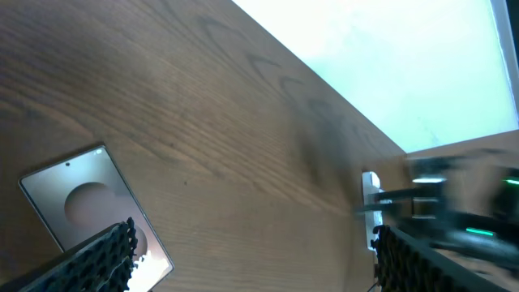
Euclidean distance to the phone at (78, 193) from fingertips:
24 cm
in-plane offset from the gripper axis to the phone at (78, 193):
18 cm to the left and 8 cm down
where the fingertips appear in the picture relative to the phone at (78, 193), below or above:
below
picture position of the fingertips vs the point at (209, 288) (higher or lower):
higher
